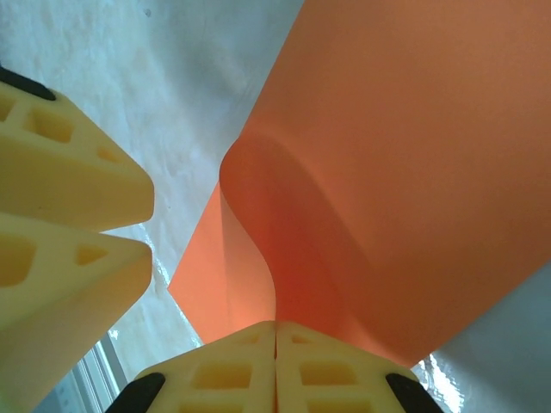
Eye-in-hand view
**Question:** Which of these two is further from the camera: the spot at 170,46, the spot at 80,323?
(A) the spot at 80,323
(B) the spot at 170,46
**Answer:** B

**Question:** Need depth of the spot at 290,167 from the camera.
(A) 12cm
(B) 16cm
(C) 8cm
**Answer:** A

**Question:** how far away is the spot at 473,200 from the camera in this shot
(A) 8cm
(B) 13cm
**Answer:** A

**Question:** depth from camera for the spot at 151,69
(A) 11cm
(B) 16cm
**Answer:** B

